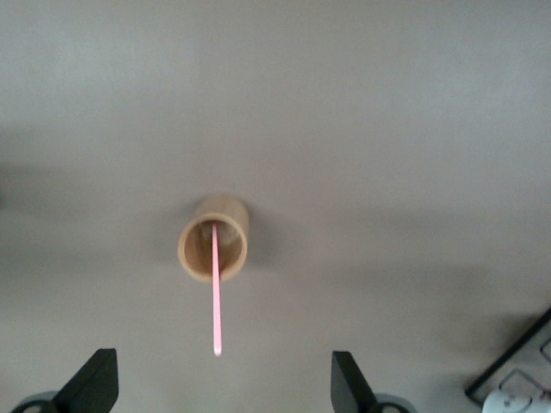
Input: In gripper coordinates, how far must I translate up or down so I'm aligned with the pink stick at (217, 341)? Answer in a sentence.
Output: The gripper should go 74 mm down.
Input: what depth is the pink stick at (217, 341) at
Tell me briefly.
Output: Approximately 356 mm.
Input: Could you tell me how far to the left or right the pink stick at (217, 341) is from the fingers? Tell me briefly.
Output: Around 21 mm to the left.
